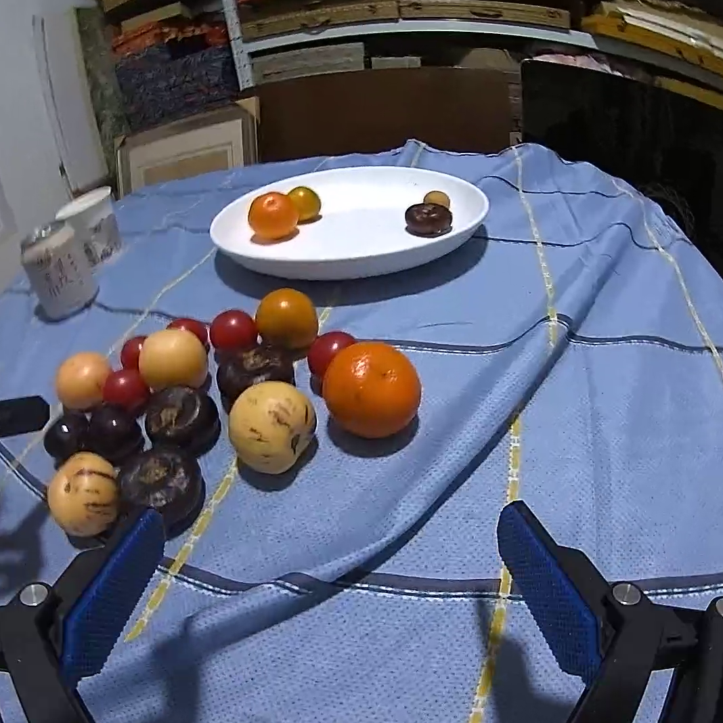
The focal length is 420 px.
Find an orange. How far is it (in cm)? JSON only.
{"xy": [369, 384], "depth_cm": 18.3}
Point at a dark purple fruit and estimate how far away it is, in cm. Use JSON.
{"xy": [64, 436], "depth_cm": 20.2}
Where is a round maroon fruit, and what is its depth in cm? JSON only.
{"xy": [233, 330], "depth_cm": 24.8}
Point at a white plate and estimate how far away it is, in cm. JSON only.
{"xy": [357, 238], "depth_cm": 36.0}
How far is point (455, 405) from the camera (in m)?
0.209
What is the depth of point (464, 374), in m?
0.226
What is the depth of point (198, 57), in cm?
114.5
